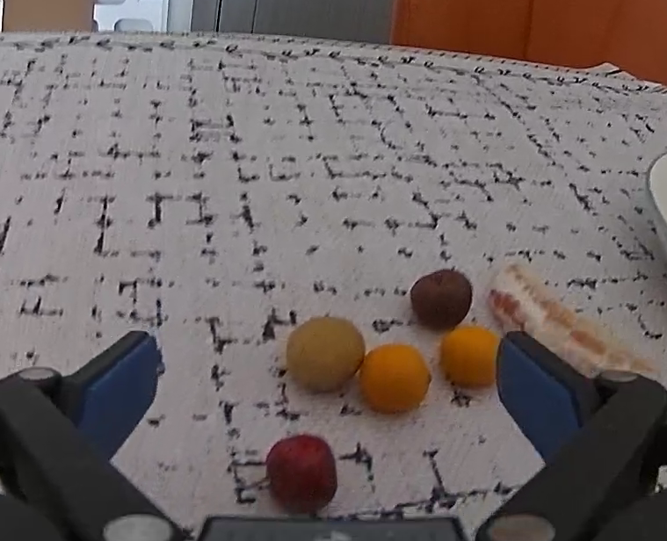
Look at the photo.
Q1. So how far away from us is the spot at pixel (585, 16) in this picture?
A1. It's about 0.812 m away.

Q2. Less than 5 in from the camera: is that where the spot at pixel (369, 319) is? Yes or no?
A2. No.

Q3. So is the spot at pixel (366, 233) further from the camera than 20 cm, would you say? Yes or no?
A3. Yes.

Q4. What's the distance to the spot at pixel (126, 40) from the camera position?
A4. That's 0.434 m.

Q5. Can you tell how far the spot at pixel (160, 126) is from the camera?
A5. That's 0.349 m.

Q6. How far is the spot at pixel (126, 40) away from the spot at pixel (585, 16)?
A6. approx 0.656 m

